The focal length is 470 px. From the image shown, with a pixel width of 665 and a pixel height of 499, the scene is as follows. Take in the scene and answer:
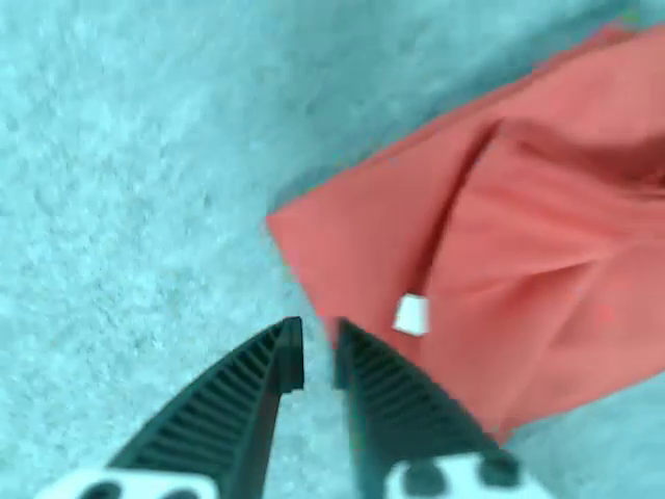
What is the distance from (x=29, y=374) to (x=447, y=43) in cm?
25.4

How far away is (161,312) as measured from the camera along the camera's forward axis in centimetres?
22.6

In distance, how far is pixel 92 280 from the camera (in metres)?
0.228

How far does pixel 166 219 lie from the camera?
0.221 metres

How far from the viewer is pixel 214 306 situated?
22.3 centimetres

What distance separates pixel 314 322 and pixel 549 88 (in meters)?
0.142

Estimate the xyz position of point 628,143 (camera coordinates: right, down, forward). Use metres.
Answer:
(0.124, -0.044, 0.197)

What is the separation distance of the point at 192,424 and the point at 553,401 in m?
0.175

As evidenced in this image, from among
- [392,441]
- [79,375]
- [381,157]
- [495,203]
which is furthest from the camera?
[79,375]

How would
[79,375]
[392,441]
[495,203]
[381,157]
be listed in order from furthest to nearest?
[79,375]
[381,157]
[495,203]
[392,441]

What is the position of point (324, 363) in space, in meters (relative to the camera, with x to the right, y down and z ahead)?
(-0.003, 0.053, 0.220)

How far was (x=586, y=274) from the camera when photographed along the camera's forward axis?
0.648 feet

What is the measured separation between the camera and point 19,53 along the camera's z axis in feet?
0.726

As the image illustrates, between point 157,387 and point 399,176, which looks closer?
point 399,176

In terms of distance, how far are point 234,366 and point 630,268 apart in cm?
17.5

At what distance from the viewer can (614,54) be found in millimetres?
190

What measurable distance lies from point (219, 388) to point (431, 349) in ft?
0.371

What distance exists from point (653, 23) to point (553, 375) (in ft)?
0.505

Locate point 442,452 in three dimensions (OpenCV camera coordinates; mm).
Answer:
(19, 34, 80)

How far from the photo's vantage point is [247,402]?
97 millimetres

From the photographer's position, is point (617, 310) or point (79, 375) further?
point (79, 375)

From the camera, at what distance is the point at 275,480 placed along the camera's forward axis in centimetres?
22.8

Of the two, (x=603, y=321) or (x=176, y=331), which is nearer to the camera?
(x=603, y=321)
